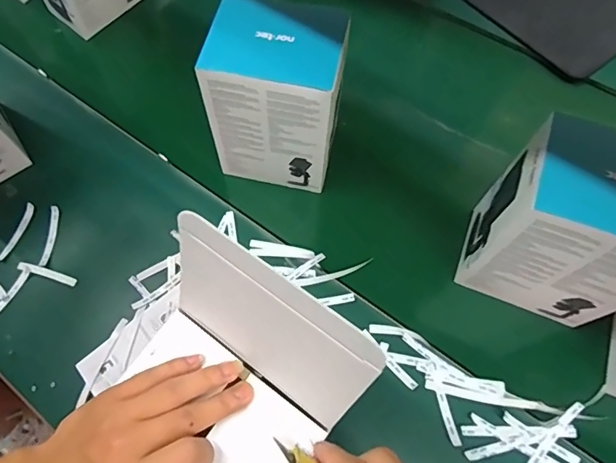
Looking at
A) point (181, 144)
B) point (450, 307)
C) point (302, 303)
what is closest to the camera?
point (302, 303)

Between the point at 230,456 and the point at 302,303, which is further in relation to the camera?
the point at 230,456

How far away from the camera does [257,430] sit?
1.161ft

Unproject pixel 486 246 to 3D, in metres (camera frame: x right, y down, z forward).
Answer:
(0.196, 0.015, 0.547)

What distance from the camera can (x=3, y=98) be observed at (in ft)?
2.441

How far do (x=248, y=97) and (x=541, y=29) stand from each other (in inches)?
21.73

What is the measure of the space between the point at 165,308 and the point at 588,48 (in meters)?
0.759

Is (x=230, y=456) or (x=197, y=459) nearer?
(x=197, y=459)

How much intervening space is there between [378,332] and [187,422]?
1.080ft

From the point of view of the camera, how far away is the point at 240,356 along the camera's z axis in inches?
14.34

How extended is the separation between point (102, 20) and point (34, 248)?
42.9 cm

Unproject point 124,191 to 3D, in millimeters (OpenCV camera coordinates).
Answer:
(-284, -62, 711)

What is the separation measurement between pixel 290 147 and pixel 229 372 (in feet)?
1.044

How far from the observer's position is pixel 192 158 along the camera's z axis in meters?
1.047

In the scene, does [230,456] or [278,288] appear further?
[230,456]

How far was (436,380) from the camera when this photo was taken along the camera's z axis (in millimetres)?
590

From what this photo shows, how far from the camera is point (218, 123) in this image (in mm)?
571

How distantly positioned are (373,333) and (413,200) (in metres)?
0.261

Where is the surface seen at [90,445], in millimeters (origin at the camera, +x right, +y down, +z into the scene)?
(-140, 136, 304)

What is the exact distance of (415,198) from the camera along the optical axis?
30.65 inches

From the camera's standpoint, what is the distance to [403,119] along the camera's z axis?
74.1cm

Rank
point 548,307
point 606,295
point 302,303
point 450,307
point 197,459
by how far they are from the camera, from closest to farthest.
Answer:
point 302,303, point 197,459, point 606,295, point 548,307, point 450,307

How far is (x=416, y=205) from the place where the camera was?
0.780m
